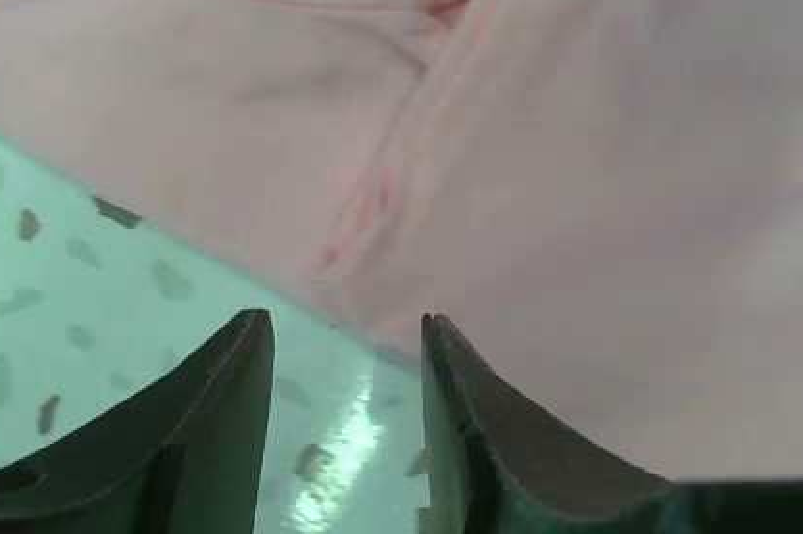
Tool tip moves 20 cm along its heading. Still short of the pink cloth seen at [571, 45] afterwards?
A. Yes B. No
B. No
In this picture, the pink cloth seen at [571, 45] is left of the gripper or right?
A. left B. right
B. right
